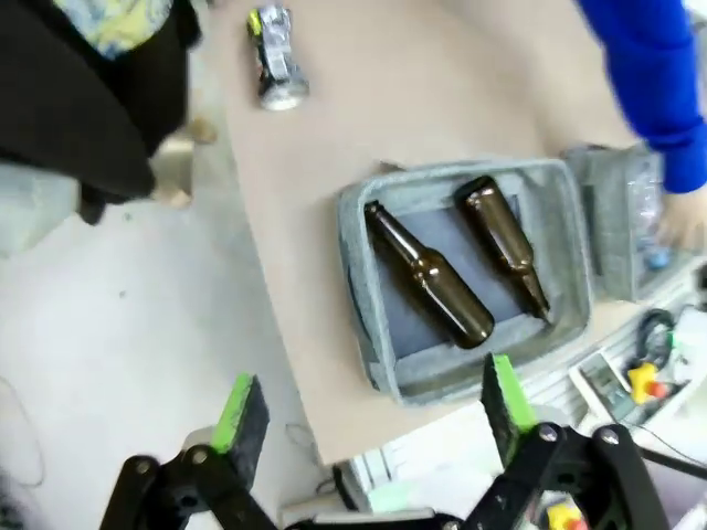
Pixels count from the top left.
I'm checking: the spot at pixel x=270, y=371 further than 1600 mm from the camera?
no
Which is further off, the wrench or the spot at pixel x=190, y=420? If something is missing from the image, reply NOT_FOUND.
NOT_FOUND
Point to a silver can, then give the depth in mm. If something is missing from the image, reply NOT_FOUND.
x=274, y=69, 355 mm
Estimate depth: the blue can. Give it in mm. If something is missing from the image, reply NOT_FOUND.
NOT_FOUND
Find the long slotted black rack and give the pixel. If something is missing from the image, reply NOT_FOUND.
NOT_FOUND
How far into the scene is the spot at pixel x=140, y=33, counting from the camera (mm)?
319 mm
